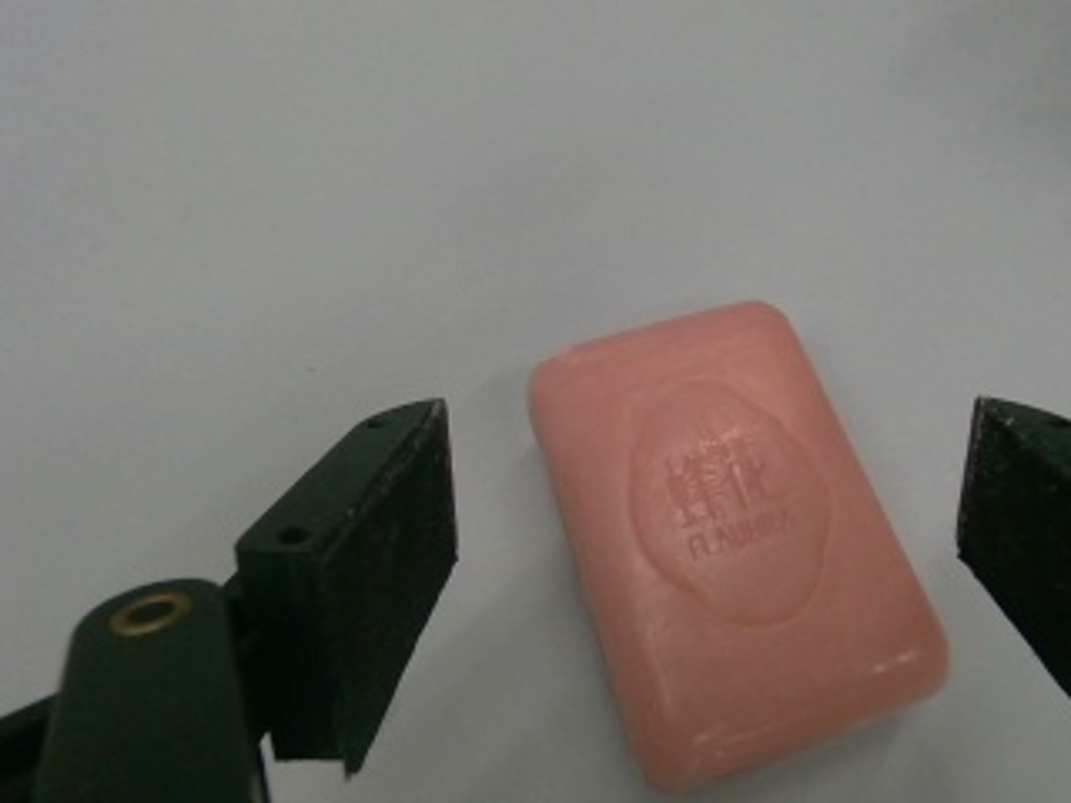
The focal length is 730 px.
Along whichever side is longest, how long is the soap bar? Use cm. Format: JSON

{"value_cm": 7.4}

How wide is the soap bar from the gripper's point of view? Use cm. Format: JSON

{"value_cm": 5.0}

